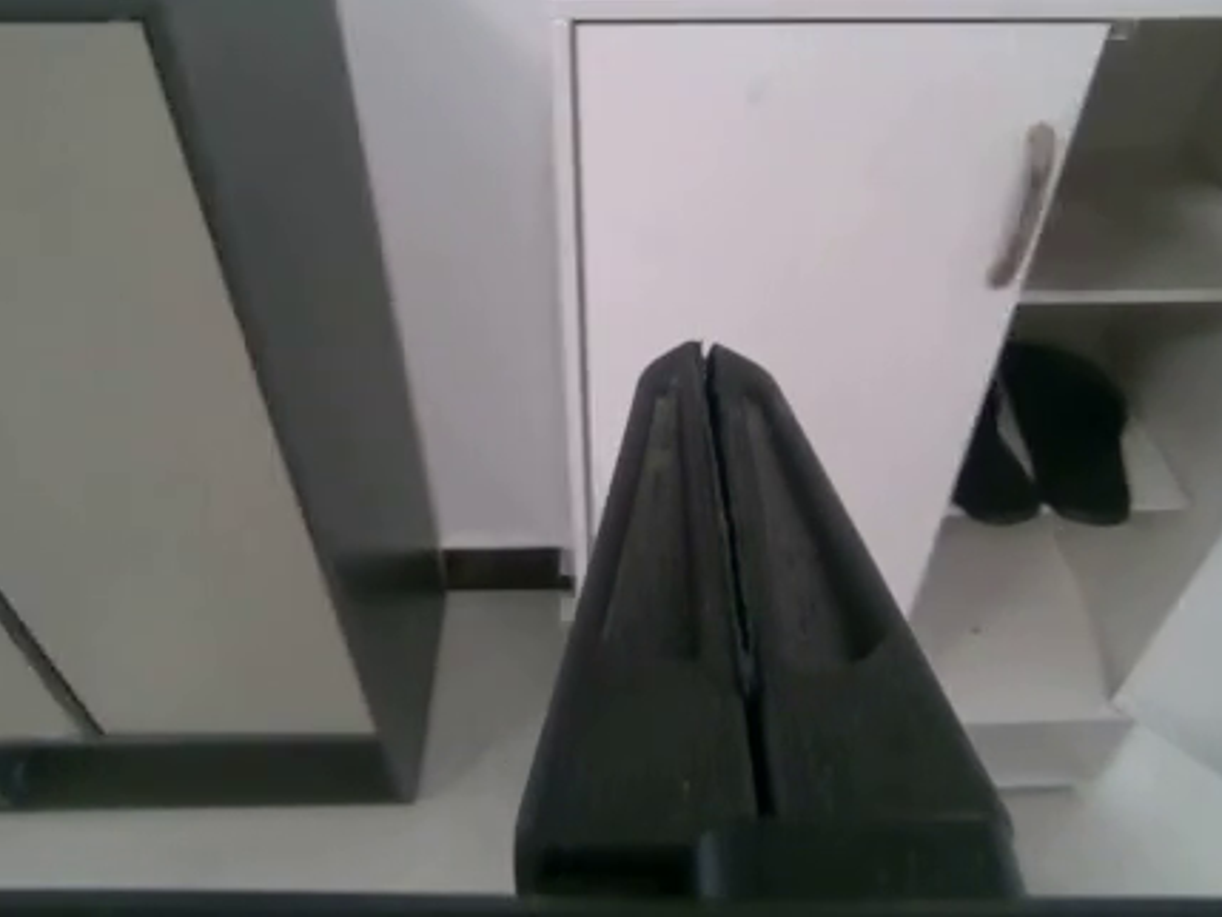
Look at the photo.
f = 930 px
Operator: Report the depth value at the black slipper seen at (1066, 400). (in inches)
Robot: about 32 in
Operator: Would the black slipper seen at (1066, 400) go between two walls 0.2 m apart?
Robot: yes
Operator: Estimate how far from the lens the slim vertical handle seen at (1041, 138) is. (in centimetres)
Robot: about 46 cm
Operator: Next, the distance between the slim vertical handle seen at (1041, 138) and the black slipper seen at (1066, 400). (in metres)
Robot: about 0.42 m
